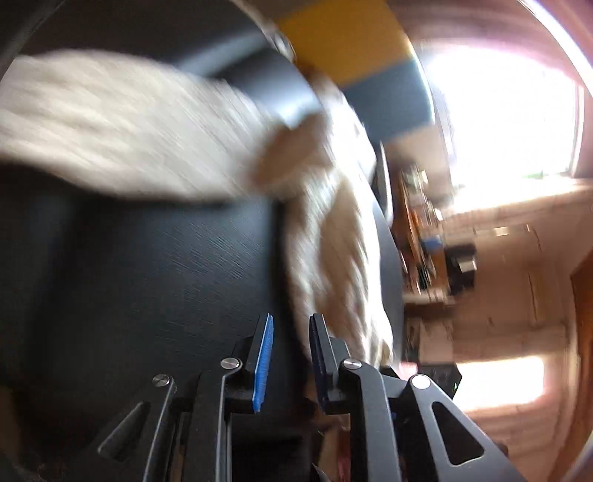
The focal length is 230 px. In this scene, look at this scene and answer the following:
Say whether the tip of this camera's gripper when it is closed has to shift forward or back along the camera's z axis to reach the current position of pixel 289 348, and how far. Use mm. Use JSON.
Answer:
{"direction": "forward", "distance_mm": 84}

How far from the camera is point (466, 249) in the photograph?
201.0 centimetres

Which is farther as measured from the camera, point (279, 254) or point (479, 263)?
point (479, 263)

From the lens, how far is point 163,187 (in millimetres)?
128

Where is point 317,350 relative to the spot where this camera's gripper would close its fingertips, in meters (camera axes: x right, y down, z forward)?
(0.012, 0.005, -0.037)

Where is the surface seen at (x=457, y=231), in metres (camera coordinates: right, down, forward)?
(1.388, -0.225, 1.542)

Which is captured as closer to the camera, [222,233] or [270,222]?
[222,233]

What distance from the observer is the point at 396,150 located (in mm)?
1274

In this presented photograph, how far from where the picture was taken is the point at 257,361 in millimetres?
81

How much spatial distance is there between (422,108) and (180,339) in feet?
4.059

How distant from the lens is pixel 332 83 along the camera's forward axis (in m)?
0.682

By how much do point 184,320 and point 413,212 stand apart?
1557 mm

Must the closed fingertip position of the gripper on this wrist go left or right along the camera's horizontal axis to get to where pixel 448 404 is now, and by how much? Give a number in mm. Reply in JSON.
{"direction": "right", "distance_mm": 54}

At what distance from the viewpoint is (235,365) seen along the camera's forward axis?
78 millimetres

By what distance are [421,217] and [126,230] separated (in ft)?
5.441

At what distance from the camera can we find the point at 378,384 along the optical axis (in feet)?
0.214

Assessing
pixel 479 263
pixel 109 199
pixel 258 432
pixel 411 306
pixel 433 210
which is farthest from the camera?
pixel 411 306

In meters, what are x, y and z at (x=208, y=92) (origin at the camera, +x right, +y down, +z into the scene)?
(-0.075, -0.150, 0.159)

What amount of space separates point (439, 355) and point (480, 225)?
5.885 feet

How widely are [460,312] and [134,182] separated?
330.8cm

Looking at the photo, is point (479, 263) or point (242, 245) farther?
point (479, 263)

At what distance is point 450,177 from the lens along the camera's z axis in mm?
1381

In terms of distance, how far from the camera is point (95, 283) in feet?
0.288

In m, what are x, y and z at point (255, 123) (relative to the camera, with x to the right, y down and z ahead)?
(-0.037, -0.143, 0.211)

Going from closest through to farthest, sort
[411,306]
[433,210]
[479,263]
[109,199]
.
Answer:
[109,199], [433,210], [479,263], [411,306]

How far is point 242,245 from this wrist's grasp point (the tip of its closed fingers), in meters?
0.081

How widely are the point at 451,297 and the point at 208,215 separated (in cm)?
288.7
